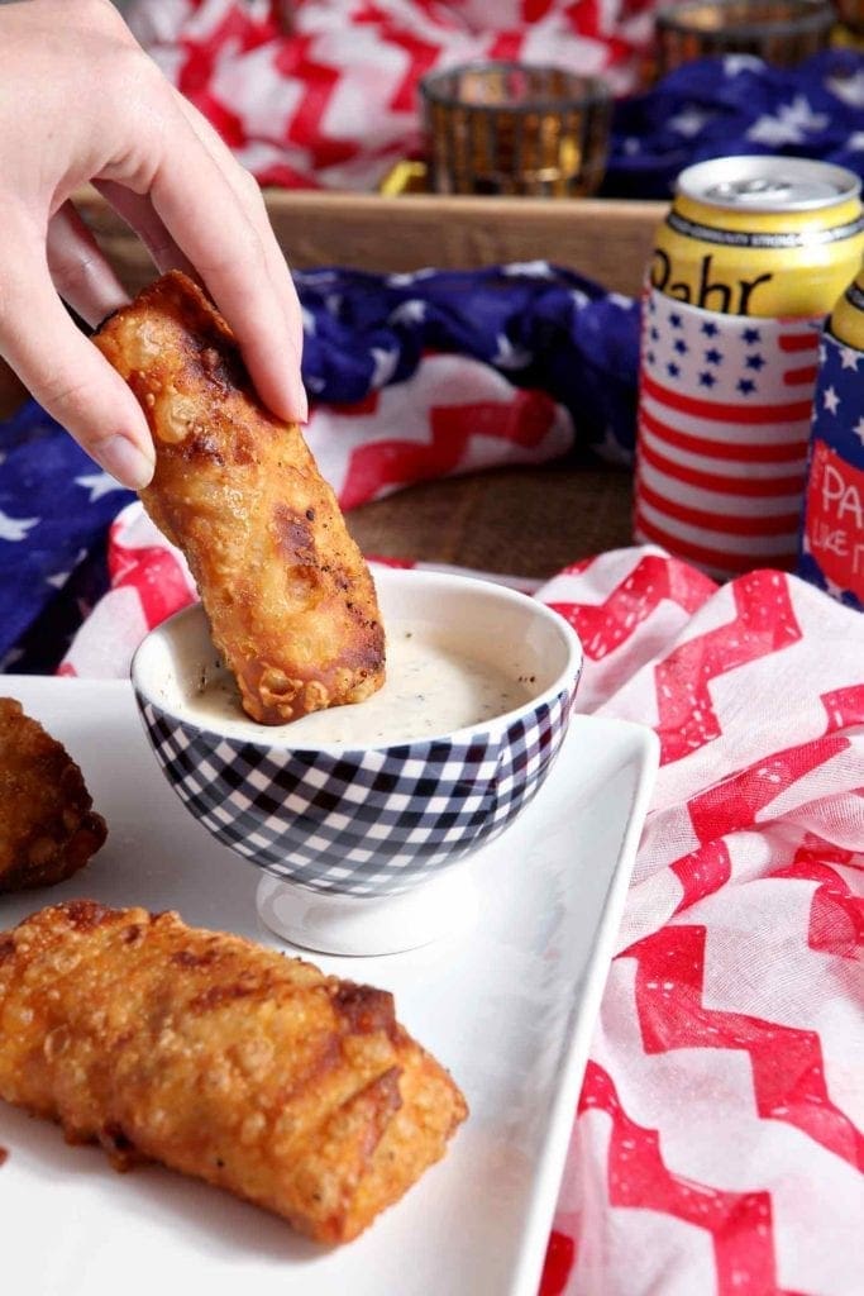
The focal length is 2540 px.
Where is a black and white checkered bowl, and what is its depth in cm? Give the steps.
Position in the image: (373, 781)
Opposite edges: (171, 786), (572, 704)
Size in pixels = sqrt((572 - 171)^2 + (786 - 704)^2) = 409 px
Actual size: about 9.5 cm
Distance from the camera = focal length * actual size / size in pixels = 2540 * 9.5 / 409 = 59.0 cm
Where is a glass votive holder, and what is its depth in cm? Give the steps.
Position in the image: (516, 129)
Opposite edges: (424, 123), (607, 137)
Size in pixels = sqrt((607 - 424)^2 + (137 - 123)^2) = 184 px
Actual size: about 8.0 cm
Distance from the camera = focal length * actual size / size in pixels = 2540 * 8.0 / 184 = 110.4 cm
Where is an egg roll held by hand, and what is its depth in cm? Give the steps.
Position in the image: (247, 511)
Opposite edges: (146, 290), (335, 703)
Size in pixels = sqrt((335 - 146)^2 + (703 - 290)^2) = 454 px
Actual size: about 10.8 cm
Distance from the camera = focal length * actual size / size in pixels = 2540 * 10.8 / 454 = 60.4 cm
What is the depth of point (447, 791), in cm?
58.3
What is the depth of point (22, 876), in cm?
62.7
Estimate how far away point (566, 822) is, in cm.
65.4
